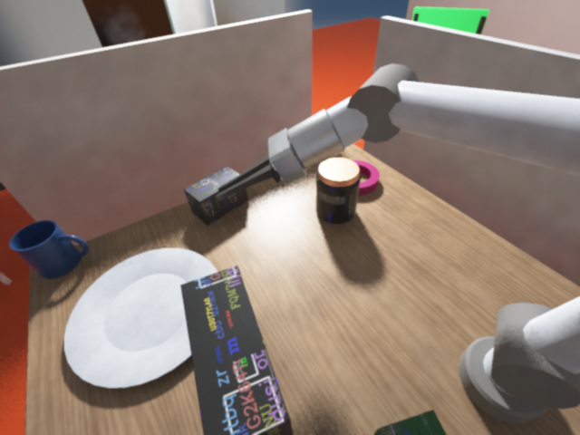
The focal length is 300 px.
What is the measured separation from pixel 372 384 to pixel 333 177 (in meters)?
0.345

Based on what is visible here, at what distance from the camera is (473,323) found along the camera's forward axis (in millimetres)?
470

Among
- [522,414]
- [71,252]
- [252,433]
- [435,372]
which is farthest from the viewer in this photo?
[71,252]

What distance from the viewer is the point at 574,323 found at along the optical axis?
27.6 centimetres

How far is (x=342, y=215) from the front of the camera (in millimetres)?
615

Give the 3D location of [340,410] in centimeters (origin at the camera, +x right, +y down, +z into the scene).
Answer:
(6.6, 25.4, 39.4)

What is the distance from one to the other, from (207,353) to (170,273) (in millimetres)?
339

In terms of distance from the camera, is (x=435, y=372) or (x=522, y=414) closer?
(x=522, y=414)

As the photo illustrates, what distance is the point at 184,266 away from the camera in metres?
0.565

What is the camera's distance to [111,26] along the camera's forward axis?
50.96 inches

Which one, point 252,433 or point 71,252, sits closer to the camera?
point 252,433

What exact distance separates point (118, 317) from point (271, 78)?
71.3 centimetres

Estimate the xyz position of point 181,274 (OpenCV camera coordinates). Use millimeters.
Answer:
(-202, 106, 559)

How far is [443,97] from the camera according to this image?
311 millimetres

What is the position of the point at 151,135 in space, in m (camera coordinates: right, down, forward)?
(-0.359, -0.213, 0.778)

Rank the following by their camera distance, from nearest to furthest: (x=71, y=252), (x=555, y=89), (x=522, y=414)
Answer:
1. (x=522, y=414)
2. (x=555, y=89)
3. (x=71, y=252)

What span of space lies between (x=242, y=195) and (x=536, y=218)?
611 mm

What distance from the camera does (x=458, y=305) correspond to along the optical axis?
49.2 centimetres

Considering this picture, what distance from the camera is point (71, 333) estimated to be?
0.476m

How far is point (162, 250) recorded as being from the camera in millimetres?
592

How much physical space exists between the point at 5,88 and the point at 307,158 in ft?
2.055

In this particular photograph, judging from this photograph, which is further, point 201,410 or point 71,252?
point 71,252

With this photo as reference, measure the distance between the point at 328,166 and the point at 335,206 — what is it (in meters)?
0.080
